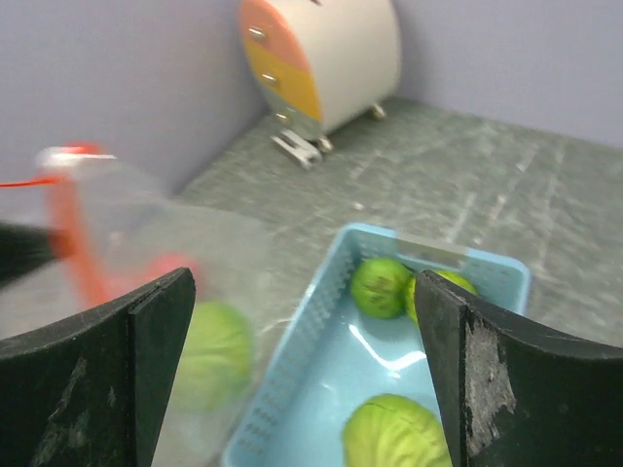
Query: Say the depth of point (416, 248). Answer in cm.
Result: 44.0 cm
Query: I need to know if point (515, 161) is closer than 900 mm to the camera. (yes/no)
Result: yes
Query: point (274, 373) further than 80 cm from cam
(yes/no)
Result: no
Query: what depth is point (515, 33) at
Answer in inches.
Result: 20.9 in
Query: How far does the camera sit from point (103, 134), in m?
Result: 0.603 m
